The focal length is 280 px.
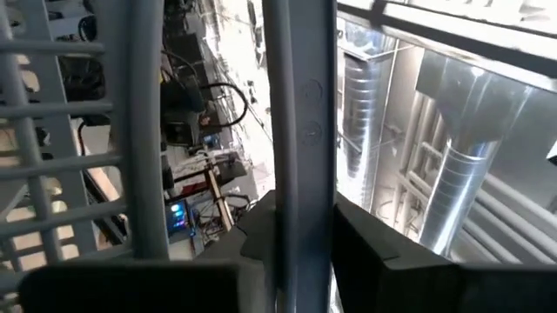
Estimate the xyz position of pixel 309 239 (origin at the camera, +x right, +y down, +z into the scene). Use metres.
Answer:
(0.010, 0.025, 0.085)

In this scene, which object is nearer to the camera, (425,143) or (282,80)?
(282,80)

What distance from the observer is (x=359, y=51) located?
2956mm

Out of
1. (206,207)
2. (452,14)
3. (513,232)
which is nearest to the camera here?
(452,14)

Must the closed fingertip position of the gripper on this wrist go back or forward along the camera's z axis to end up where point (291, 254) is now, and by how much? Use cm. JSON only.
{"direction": "back", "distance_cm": 2.6}

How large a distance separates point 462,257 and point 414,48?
2159 millimetres

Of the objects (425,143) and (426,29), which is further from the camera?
(425,143)

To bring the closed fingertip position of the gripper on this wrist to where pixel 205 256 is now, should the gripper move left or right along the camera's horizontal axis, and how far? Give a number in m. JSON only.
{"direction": "left", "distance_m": 0.025}

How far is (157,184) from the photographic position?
8.6cm

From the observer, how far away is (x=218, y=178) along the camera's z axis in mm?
4588

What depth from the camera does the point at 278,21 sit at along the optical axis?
0.073 meters

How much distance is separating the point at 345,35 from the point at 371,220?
134.93 inches

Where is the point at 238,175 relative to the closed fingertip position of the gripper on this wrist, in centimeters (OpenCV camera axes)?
(-67.4, 31.2, 465.4)

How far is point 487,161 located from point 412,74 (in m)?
1.175

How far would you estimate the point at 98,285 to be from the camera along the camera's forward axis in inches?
1.34

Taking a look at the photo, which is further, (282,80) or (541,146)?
(541,146)

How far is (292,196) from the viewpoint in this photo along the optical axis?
0.081m

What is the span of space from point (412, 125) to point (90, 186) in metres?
3.082

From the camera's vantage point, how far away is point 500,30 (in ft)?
4.791

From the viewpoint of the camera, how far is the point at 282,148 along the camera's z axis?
78 millimetres

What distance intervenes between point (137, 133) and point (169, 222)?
12.903ft

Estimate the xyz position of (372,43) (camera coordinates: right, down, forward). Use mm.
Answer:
(983, -1171, 2933)

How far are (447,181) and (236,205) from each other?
2860 millimetres

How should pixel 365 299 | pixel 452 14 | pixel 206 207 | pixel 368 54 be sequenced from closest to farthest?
pixel 365 299, pixel 452 14, pixel 368 54, pixel 206 207

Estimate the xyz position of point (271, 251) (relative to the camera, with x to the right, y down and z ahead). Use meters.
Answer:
(-0.001, 0.025, 0.074)

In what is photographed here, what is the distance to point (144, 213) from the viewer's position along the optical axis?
0.083 metres

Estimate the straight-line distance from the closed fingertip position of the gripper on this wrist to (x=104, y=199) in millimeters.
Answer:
660
